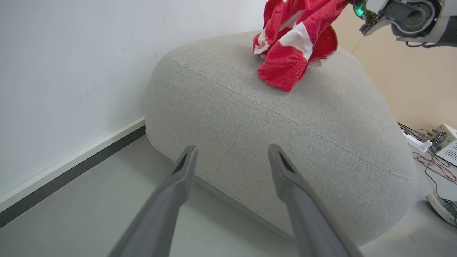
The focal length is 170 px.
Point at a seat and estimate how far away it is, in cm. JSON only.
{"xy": [285, 142], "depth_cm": 28.0}
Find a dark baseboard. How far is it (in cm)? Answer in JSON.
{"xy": [71, 171], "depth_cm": 40.2}
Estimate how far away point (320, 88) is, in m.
0.33
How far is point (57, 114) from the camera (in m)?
0.33
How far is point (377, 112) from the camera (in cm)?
33.3
